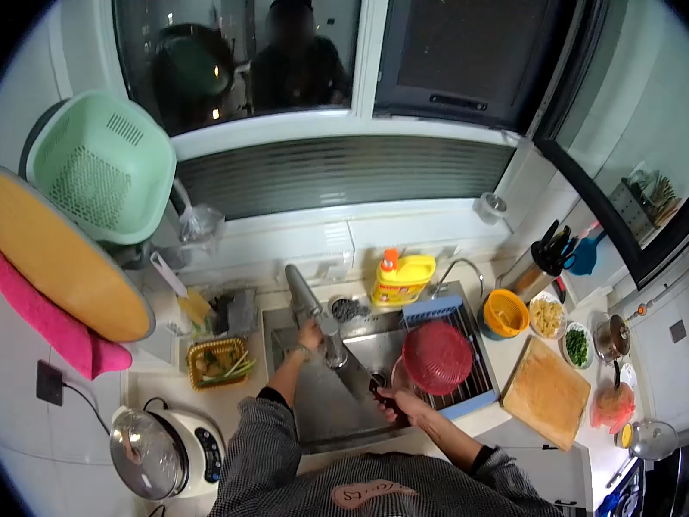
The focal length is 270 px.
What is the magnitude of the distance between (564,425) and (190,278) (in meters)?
1.343

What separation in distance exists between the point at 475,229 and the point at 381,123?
0.508 metres

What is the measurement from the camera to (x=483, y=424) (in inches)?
23.15

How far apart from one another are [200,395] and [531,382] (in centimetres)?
101.8

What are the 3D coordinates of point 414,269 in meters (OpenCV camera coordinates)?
(0.181, 0.028, 0.667)

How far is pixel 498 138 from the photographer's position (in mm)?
629

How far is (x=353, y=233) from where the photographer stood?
78.0cm

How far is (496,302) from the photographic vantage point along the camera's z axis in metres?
0.733

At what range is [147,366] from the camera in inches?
23.32

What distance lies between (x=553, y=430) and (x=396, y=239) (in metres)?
0.855

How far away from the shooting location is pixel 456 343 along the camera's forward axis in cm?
72.4

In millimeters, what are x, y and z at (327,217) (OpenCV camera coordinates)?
(-50, -120, 764)

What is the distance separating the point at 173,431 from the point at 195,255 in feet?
1.698

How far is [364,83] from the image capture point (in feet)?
1.565

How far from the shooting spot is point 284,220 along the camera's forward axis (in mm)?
741

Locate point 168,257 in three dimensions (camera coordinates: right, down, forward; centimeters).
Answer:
(-45.0, -0.9, 56.9)

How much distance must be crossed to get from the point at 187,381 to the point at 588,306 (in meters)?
1.539

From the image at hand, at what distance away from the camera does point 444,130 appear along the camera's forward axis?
60.0 cm
